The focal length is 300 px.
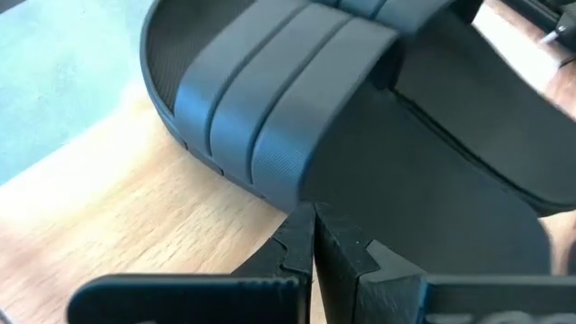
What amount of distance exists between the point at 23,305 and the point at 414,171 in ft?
0.691

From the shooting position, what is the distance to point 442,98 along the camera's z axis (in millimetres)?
188

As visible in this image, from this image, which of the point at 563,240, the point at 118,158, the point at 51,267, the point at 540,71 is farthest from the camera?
the point at 540,71

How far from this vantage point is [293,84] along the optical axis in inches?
4.67

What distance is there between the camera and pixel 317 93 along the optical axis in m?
0.117

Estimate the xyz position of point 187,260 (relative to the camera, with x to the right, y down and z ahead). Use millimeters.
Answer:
(-54, 53, 158)

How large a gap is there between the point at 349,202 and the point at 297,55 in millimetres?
79

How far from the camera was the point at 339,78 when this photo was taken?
12.0cm

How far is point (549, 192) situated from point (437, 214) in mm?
72

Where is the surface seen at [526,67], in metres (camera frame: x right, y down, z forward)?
(0.381, -0.150, 0.464)

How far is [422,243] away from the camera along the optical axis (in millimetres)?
155

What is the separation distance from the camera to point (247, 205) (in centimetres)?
17.4

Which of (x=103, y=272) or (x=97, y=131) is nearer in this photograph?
(x=103, y=272)

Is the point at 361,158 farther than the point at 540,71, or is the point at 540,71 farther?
the point at 540,71

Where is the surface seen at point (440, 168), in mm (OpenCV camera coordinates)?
(91, 4, 173)

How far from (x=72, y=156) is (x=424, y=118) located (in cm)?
20.8

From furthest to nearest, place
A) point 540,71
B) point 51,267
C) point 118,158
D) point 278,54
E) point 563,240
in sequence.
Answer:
point 540,71, point 563,240, point 118,158, point 51,267, point 278,54

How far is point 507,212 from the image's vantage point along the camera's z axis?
167mm

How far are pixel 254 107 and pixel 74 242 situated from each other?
0.399 ft

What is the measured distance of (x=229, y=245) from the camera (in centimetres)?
16.5

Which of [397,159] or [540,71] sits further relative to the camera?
[540,71]

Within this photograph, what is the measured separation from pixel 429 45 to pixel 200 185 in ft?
0.591

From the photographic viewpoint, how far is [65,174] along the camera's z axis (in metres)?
0.162
